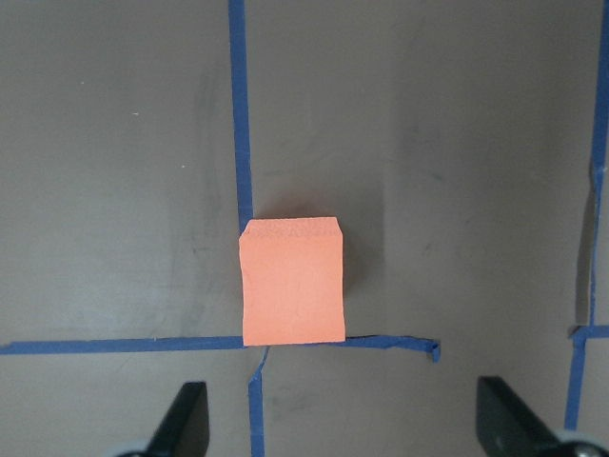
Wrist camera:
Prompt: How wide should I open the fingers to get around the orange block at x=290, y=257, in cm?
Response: around 5.6 centimeters

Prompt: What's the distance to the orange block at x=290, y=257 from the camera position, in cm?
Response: around 24.9 centimeters

